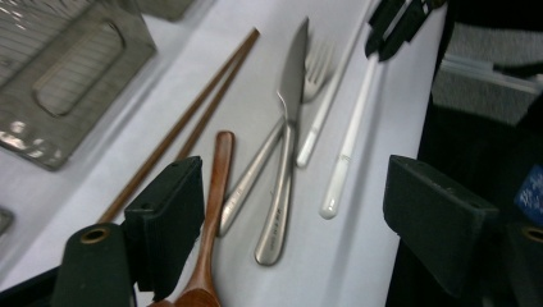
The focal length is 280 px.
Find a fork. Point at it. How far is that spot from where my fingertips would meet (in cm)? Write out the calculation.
Where the fingertips would meet: pixel (295, 172), depth ≈ 11.4 cm
Fork: pixel (319, 55), depth ≈ 27.5 cm
Ahead = object depth - fingertip depth = 27.5 - 11.4 = 16.1 cm
Right of the fingertips ≈ 3.8 cm
Down from the fingertips ≈ -10.5 cm
Straight-line distance = √(ahead² + right² + down²) = √(16.1² + 3.8² + (-10.5)²) = 19.6 cm
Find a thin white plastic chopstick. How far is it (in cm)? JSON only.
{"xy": [328, 209], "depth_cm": 20.6}
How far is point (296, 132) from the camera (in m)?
0.235
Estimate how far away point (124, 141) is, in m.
0.233
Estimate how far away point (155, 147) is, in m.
0.231
